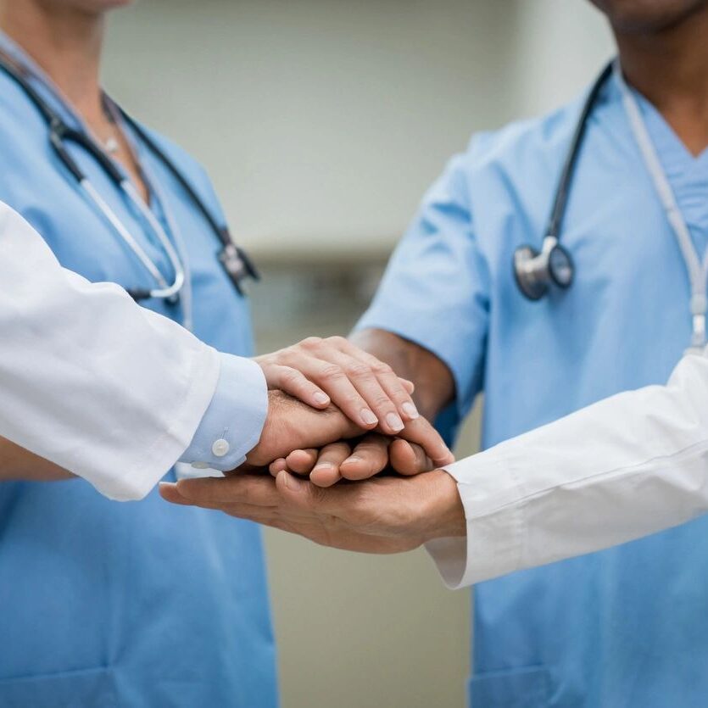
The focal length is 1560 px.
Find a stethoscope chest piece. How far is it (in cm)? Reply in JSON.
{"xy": [543, 268], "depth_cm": 125.3}
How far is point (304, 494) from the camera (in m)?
1.078
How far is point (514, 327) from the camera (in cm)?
130.2
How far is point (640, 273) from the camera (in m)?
1.243
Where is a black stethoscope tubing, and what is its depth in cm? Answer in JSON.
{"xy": [551, 248], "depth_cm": 125.6}
